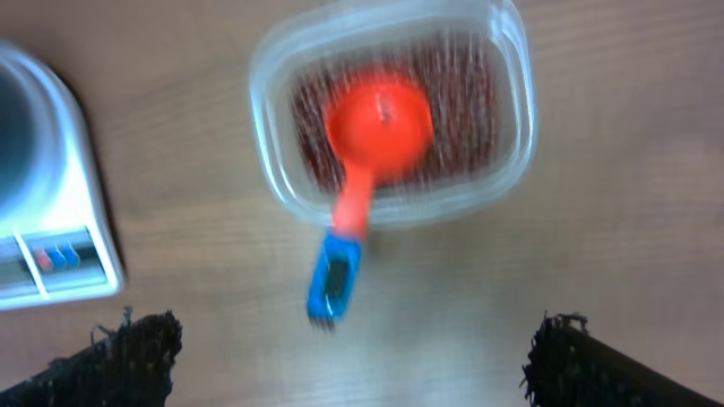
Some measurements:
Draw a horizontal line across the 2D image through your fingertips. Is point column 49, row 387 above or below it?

below

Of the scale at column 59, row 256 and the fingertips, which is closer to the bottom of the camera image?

the fingertips

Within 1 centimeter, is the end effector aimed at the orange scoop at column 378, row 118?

no

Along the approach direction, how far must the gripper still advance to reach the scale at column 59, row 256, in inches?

7.8 inches

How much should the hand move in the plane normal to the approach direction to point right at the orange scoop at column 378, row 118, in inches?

0.4 inches to the right / 0.9 inches up

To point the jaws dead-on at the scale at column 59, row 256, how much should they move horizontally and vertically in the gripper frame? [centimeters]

26.5 centimeters to the left / 10.5 centimeters down

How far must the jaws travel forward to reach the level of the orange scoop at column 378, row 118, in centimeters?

15.8 centimeters

